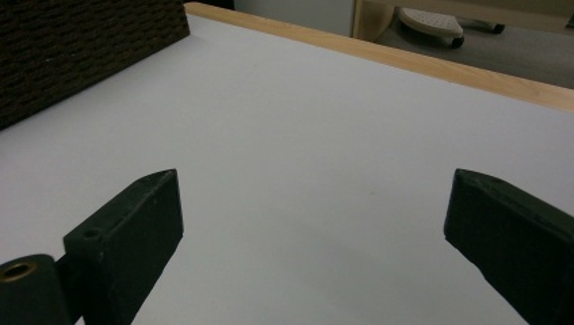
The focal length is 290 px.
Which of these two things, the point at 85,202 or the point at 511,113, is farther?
the point at 511,113

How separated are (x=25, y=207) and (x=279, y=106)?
26.9 centimetres

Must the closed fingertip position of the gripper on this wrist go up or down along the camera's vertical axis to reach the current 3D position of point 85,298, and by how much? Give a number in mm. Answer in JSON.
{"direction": "down", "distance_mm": 20}

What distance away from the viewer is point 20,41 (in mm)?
326

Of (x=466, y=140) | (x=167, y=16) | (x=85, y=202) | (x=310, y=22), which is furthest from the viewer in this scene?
(x=310, y=22)

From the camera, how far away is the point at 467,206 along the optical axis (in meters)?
0.088

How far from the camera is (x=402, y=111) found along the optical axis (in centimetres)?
33.5

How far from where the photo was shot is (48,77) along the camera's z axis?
35.7 cm

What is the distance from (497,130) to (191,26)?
49.9cm

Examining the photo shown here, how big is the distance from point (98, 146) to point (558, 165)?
0.460 meters

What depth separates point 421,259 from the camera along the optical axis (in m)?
0.216

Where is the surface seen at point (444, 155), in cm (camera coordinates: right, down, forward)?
(15.6, -0.8, 28.7)

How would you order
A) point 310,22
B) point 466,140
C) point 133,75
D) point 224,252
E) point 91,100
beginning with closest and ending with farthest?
point 224,252 < point 466,140 < point 91,100 < point 133,75 < point 310,22

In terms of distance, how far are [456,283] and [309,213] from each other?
117 mm

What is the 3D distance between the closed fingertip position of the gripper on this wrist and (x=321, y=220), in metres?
0.139

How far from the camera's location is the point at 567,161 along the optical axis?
0.896ft

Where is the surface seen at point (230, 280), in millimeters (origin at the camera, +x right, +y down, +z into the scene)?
(-40, 85, 212)

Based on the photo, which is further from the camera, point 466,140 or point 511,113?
point 511,113

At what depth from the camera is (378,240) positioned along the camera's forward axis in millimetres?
229

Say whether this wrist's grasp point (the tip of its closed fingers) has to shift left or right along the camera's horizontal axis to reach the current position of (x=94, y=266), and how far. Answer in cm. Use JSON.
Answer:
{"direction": "left", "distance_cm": 4.8}

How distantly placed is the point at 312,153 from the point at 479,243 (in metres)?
0.217

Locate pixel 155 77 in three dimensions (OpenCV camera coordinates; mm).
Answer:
(-184, -120, 412)

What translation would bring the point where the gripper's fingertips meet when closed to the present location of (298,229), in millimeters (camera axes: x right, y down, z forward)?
(1, 45, 126)

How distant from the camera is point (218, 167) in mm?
290

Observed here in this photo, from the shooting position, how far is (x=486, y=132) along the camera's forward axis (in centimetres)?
30.5

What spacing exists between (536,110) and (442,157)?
144 millimetres

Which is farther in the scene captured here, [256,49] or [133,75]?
[256,49]
